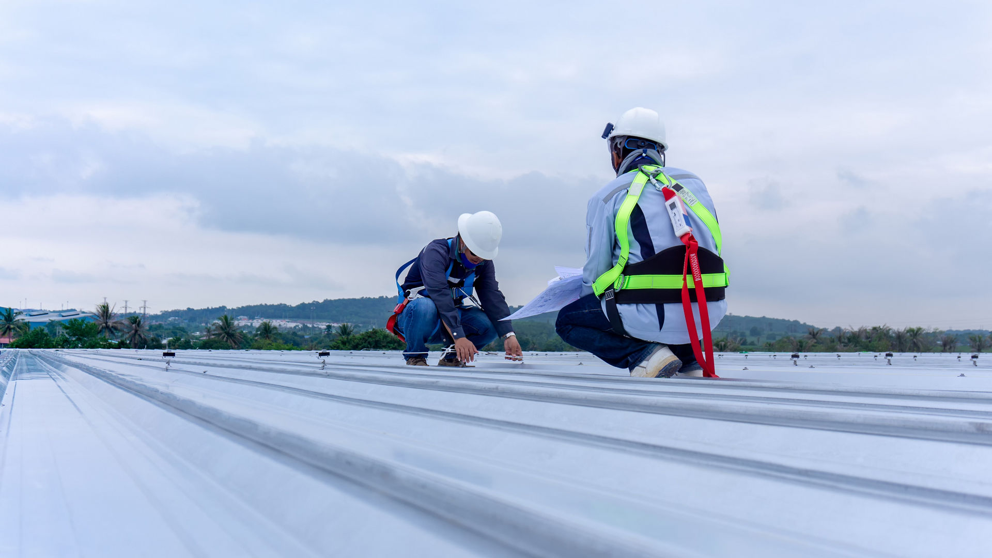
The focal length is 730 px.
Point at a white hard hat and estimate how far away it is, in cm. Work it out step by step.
Location: (639, 126)
Opposite edges: (607, 124), (664, 128)
Size in pixels = √((664 - 607)² + (128 - 124)²) = 57 px
True size ≈ 23.9 cm
Distance from the camera = focal length × true size / size in pixels = 730 × 23.9 / 57 = 306.1 cm
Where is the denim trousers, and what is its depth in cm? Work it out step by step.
Location: (603, 337)
Opposite edges: (558, 316), (694, 361)
Size in pixels = √((694 - 558)² + (361 - 316)²) = 143 px
True size ≈ 59.2 cm
Distance from the camera = focal length × true size / size in pixels = 730 × 59.2 / 143 = 302.2 cm
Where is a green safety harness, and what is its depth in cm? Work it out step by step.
Location: (668, 264)
Opposite edges: (648, 165), (706, 375)
Size in pixels = √((706 - 648)² + (375 - 165)²) = 218 px
True size ≈ 81.0 cm
Distance from the camera = focal length × true size / size in pixels = 730 × 81.0 / 218 = 271.2 cm
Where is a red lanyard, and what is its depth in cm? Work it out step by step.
Location: (697, 281)
Opposite edges: (669, 188), (709, 376)
Size in pixels = √((709 - 669)² + (376 - 188)²) = 192 px
True size ≈ 69.5 cm
Distance from the camera = focal length × true size / size in pixels = 730 × 69.5 / 192 = 264.2 cm
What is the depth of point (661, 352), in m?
2.724
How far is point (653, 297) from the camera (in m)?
2.703
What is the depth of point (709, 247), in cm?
279.2
